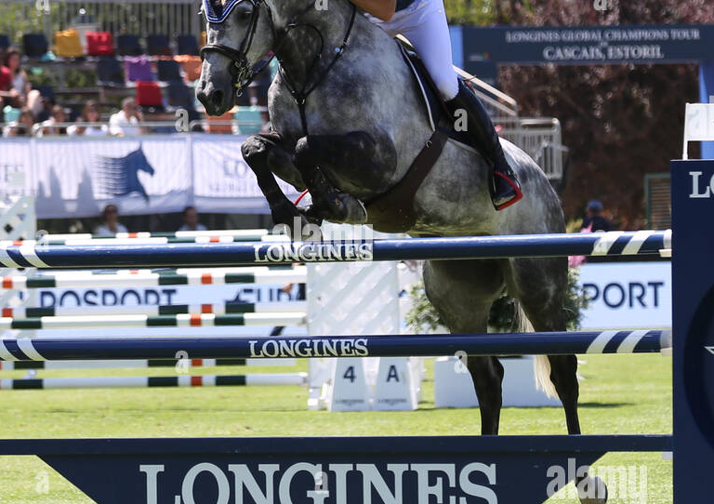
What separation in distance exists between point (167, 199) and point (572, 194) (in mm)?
13424

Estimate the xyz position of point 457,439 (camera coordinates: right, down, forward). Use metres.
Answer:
(0.28, 0.52, 4.48)

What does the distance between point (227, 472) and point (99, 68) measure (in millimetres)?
16425

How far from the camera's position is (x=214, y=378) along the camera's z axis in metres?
12.5

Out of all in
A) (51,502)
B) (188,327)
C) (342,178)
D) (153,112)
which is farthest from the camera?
(153,112)

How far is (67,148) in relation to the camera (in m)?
16.7

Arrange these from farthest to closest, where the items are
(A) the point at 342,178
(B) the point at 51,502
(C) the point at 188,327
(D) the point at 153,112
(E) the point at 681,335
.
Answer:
1. (D) the point at 153,112
2. (C) the point at 188,327
3. (B) the point at 51,502
4. (A) the point at 342,178
5. (E) the point at 681,335

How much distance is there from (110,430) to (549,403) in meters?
3.01

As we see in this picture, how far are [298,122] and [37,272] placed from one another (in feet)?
27.0

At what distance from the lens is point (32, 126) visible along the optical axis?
17.1m

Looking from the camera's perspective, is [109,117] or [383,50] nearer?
[383,50]

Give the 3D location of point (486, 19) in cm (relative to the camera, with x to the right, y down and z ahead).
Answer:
(240, -429, 3025)

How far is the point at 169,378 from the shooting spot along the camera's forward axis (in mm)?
12113

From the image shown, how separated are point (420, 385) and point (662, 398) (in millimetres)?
1713

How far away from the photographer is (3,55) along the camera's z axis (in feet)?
64.5

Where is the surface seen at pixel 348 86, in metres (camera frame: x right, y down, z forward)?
(-0.03, -0.57, 5.56)

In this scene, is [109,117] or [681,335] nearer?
[681,335]

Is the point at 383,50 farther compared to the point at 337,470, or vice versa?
the point at 383,50

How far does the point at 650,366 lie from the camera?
13.5m

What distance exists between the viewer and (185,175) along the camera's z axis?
17158mm

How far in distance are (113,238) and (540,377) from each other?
19.8 ft

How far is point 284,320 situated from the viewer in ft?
38.9

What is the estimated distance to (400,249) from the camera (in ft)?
15.0
